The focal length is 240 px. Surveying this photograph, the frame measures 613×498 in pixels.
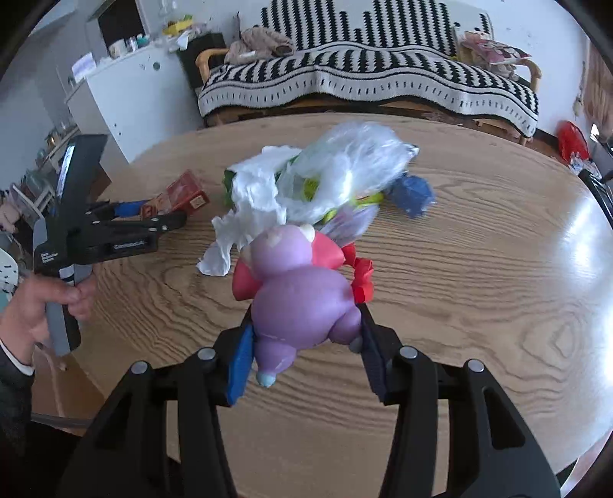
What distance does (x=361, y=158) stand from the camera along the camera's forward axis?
0.174m

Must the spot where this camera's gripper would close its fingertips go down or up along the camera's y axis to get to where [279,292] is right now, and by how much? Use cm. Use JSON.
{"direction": "up", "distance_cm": 1.8}

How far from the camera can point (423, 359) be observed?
0.229ft

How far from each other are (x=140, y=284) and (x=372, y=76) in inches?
38.74

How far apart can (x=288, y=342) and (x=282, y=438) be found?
0.317 ft

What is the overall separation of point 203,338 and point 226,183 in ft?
0.546

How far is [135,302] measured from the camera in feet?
0.704

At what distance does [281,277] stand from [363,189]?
11.1 centimetres

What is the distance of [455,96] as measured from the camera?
25.40 inches

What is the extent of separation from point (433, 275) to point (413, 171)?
151mm

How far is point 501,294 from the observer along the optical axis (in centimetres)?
15.7

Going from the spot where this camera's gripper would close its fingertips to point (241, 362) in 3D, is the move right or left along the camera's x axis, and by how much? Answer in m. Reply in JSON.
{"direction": "left", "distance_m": 0.026}

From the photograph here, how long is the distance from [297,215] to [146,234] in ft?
0.424

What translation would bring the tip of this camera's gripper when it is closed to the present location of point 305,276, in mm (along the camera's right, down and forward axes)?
(-2, -25, -21)

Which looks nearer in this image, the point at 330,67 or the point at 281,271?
the point at 281,271

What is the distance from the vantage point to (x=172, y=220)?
21.5cm

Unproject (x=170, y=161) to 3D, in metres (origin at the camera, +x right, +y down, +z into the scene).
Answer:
(-0.288, -0.187, 0.407)

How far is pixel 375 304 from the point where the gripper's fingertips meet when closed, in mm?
72

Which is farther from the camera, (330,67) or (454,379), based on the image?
(330,67)

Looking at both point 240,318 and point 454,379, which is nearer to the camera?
point 454,379

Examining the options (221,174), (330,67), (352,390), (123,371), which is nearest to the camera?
(352,390)

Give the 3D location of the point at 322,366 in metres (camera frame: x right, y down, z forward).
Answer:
(0.011, 0.084, 0.157)

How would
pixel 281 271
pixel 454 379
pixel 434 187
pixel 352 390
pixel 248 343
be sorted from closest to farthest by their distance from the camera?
pixel 454 379 → pixel 248 343 → pixel 281 271 → pixel 352 390 → pixel 434 187

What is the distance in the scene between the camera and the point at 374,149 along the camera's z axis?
6.85 inches

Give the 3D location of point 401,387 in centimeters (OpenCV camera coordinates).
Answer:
(3.1, 4.5, 6.4)

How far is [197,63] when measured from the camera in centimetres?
80.7

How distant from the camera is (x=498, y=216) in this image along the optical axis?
0.674ft
